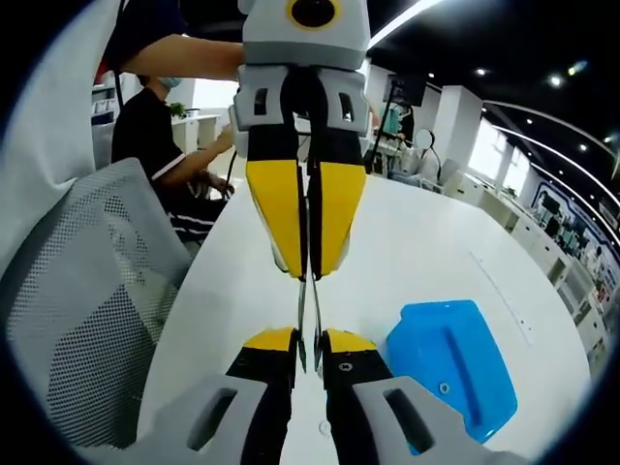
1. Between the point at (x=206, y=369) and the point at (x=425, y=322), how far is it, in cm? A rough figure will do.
23
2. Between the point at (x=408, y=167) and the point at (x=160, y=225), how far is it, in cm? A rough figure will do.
254
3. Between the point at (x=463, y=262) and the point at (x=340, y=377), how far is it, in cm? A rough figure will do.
44
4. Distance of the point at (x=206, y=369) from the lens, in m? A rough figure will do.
0.14
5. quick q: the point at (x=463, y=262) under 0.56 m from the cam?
Yep
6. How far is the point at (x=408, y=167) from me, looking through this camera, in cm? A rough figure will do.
218
